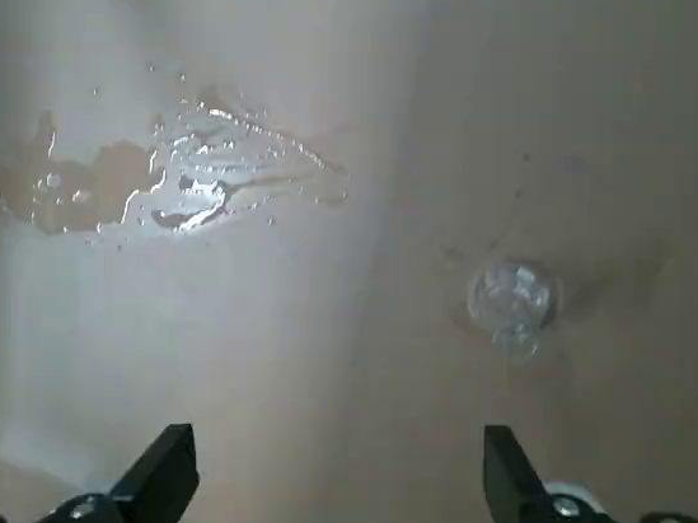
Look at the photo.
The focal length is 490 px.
point x=642, y=171 → point x=682, y=405 length (metres):
0.252
nearer the camera, point x=57, y=429 or point x=642, y=171:
point x=642, y=171
point x=137, y=372 to point x=382, y=195 straight line (metres):
0.419
d(point x=106, y=451, point x=505, y=233) (metres):
0.637
point x=382, y=195 depth (from camera) (metres):
0.550
point x=682, y=405 depth value (metres):
0.504
deeper of point x=106, y=451 and point x=505, y=233:
point x=106, y=451
depth to point x=137, y=372 (metres):
0.686
